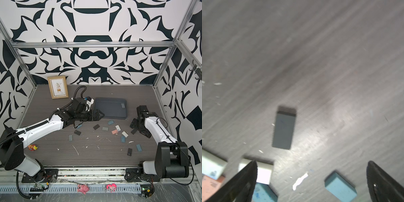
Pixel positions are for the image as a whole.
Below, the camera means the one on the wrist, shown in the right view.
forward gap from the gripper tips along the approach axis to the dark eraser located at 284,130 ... 5 cm
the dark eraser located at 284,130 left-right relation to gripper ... left
